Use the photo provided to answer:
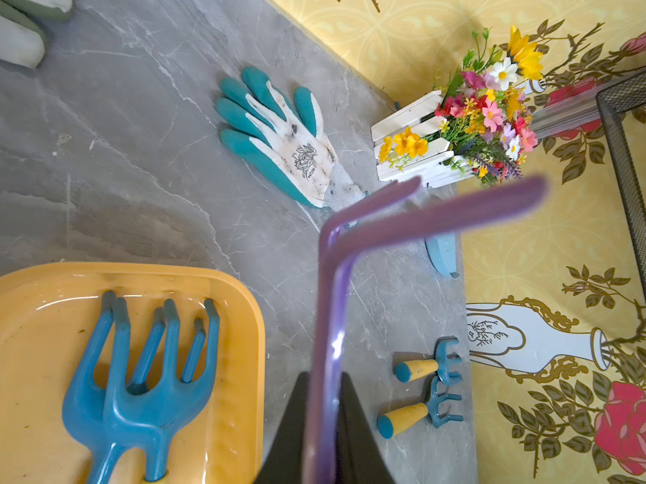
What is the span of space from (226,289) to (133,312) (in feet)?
0.249

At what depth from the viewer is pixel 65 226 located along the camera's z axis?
0.192m

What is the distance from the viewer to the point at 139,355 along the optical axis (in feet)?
0.674

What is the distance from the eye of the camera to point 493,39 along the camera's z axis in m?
0.433

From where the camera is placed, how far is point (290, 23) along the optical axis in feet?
1.215

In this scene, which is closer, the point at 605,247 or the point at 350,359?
the point at 350,359

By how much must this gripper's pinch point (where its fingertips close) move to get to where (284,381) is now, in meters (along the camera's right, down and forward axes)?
(-0.040, 0.091, 0.194)

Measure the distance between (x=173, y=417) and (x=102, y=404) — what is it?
0.146 ft

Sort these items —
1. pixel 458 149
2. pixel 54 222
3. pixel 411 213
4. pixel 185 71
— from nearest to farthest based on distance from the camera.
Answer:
1. pixel 411 213
2. pixel 54 222
3. pixel 185 71
4. pixel 458 149

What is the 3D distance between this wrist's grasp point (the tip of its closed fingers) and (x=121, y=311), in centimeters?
16.6

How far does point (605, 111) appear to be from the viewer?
46.2 centimetres

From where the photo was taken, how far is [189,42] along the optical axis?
0.268 metres

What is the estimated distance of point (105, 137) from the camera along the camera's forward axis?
213 mm

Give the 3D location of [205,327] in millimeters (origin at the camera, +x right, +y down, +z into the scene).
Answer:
(-103, 69, 237)

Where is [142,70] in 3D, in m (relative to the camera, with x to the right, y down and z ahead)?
(-0.163, -0.145, 0.237)

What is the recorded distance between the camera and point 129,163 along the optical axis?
0.222 m

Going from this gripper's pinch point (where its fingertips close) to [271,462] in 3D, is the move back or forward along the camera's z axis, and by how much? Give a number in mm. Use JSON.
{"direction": "back", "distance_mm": 36}

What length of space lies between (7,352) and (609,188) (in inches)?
32.85

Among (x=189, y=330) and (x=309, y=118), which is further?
(x=309, y=118)

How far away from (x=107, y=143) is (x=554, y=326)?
29.54 inches

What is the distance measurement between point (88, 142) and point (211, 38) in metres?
0.168

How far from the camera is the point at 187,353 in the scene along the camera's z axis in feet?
0.739

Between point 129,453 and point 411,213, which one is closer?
point 411,213

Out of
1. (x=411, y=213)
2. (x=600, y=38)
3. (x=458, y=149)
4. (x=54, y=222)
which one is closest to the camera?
(x=411, y=213)

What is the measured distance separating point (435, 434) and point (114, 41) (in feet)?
2.088

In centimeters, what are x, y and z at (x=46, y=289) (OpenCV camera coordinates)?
(-18.2, 2.9, 17.5)

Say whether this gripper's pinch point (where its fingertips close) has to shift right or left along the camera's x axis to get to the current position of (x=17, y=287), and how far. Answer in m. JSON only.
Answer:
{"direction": "left", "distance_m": 0.157}
